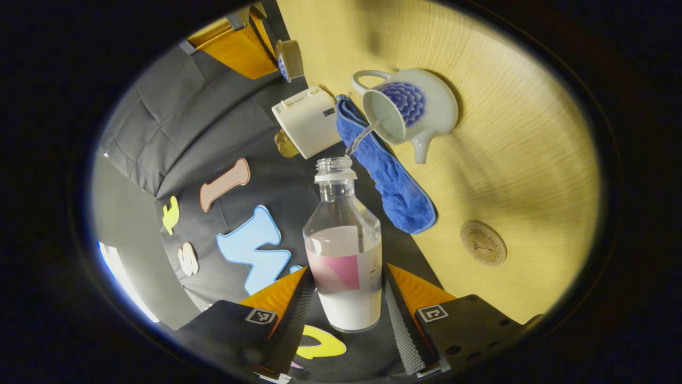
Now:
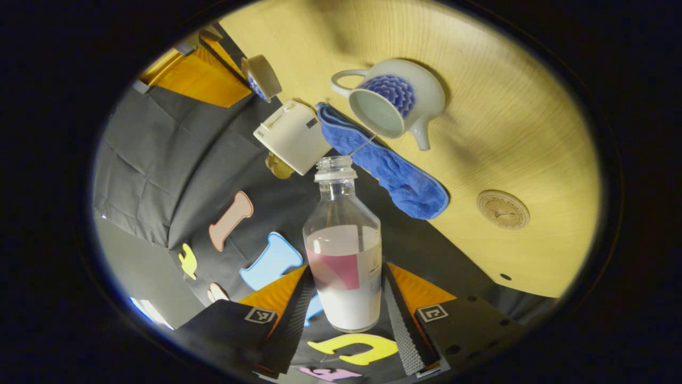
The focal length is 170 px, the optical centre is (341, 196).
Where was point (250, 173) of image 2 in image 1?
[257, 144]
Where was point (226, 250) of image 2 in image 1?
[210, 212]
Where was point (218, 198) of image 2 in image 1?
[220, 160]
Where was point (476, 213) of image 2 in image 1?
[456, 240]
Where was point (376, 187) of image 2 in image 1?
[372, 189]
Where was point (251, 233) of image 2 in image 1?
[240, 201]
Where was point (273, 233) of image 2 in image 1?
[260, 206]
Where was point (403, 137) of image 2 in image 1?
[406, 146]
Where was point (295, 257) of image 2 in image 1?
[274, 234]
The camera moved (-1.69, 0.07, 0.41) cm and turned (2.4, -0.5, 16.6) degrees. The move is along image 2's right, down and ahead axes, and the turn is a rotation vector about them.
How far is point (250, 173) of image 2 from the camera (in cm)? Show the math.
Same point in image 1: (257, 144)
Lens distortion: too large to triangulate
Depth by eye ~ 62.3 cm
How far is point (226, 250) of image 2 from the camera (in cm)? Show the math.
Same point in image 1: (210, 212)
Lens distortion: too large to triangulate
Depth by eye ~ 57.8 cm
